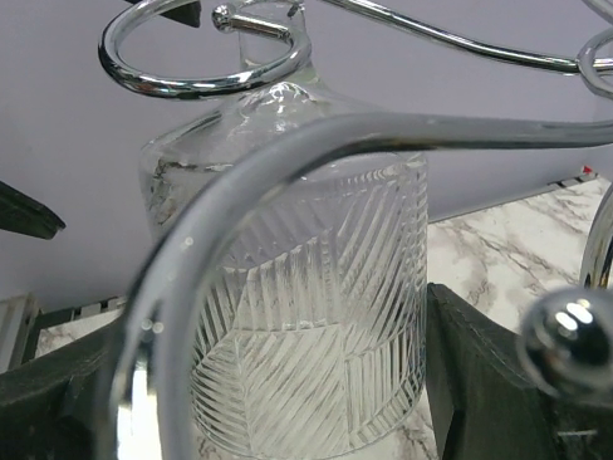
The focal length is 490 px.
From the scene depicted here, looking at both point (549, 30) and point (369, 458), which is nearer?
point (369, 458)

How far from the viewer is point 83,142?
0.495 metres

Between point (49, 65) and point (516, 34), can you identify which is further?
point (516, 34)

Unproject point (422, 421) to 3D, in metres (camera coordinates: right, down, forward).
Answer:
(0.092, 0.152, 0.385)

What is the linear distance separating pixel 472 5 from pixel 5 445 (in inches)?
22.66

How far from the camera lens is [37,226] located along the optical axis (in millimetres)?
144

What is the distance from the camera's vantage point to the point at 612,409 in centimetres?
5.2

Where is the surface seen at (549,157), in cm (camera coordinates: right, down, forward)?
(33.7, -10.0, 66.3)

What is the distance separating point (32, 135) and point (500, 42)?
1.662ft

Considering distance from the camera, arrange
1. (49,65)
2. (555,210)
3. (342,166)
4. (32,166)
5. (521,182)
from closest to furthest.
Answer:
(342,166) → (49,65) → (32,166) → (555,210) → (521,182)

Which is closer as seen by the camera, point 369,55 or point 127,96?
point 127,96

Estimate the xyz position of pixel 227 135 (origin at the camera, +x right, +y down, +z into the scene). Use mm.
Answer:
(-15, -18, 94)

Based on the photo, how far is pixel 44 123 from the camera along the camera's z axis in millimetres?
477

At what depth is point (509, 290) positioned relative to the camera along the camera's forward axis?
49.0 cm

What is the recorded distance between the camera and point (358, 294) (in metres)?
0.099

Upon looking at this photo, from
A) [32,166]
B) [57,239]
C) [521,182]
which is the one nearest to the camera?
[32,166]

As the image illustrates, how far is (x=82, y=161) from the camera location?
1.655 ft

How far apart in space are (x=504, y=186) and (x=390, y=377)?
0.618 metres

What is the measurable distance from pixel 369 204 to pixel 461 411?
0.054 metres

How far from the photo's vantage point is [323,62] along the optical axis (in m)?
0.512

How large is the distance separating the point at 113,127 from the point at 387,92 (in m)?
0.291

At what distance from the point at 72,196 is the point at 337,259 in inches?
19.51

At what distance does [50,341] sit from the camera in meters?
0.514
